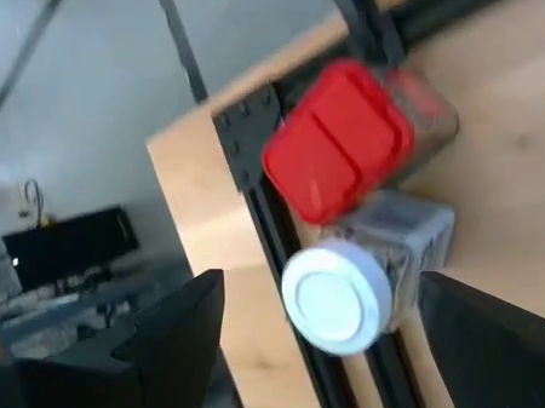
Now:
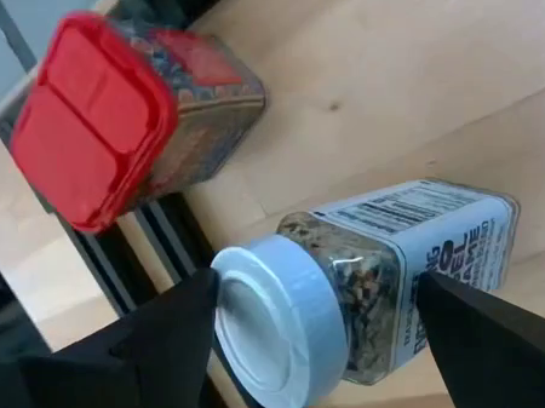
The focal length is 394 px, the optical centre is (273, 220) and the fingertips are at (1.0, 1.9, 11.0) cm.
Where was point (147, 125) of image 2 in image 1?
[391, 150]
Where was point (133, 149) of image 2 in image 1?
[373, 166]
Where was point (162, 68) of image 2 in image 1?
[402, 107]
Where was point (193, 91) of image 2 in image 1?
[421, 124]
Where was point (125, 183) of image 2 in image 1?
[359, 191]
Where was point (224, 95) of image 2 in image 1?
[437, 125]
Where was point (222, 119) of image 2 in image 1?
[428, 142]
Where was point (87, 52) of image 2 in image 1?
[350, 93]
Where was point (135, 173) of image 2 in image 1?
[369, 184]
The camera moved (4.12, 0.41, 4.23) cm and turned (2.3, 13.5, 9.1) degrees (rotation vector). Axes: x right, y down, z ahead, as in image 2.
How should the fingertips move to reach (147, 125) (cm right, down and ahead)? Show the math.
In image 1: (391, 150)
Lens distortion: small
Without the rotation = (391, 150) rotated by (-2.3, -13.5, -9.1) degrees = (284, 159)
Shift in x = 284 - 147 = 137 px
Pixels from centre = 284 - 273 = 11 px
Depth = (focal length * move right - pixels from centre * move ahead) / shift = (394 * 4.12 - 11 * 4.23) / 137 = (1623.28 - 46.53) / 137 = 1576.75 / 137 = 11.5 cm
Right of the camera = (x - centre x) * depth / focal length = (147 - 273) * 11.5 / 394 = -3.7 cm
Down from the camera = (y - centre y) * depth / focal length = (125 - 220) * 11.5 / 394 = -2.8 cm
Offset = (right, down, depth) - fingertips = (-3.7, -2.8, 11.5) - (1.0, 1.9, 11.0) = (-4.7, -4.7, 0.5) cm
Is that point where the fingertips would close? no
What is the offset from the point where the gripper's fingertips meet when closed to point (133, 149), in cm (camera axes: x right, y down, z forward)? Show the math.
In image 1: (373, 166)
Lens distortion: small
Without the rotation = (373, 166) rotated by (-2.3, -13.5, -9.1) degrees = (270, 176)
Shift in x = 270 - 133 = 137 px
Pixels from centre = 270 - 273 = -3 px
Depth = (focal length * move right - pixels from centre * move ahead) / shift = (394 * 4.12 - (-3) * 4.23) / 137 = (1623.28 - (-12.69)) / 137 = 1635.97 / 137 = 11.9 cm
Right of the camera = (x - centre x) * depth / focal length = (133 - 273) * 11.9 / 394 = -4.2 cm
Down from the camera = (y - centre y) * depth / focal length = (149 - 220) * 11.9 / 394 = -2.1 cm
Offset = (right, down, depth) - fingertips = (-4.2, -2.1, 11.9) - (1.0, 1.9, 11.0) = (-5.2, -4.0, 0.9) cm
Is that point where the fingertips would close? no
